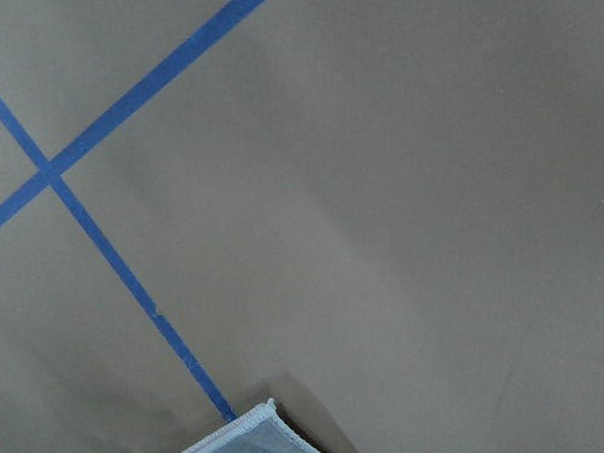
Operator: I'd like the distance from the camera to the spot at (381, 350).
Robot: Roughly 30.6 centimeters.
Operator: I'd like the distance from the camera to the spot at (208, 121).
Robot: Roughly 28.7 centimeters.
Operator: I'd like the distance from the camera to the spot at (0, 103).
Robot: Roughly 31.7 centimeters.
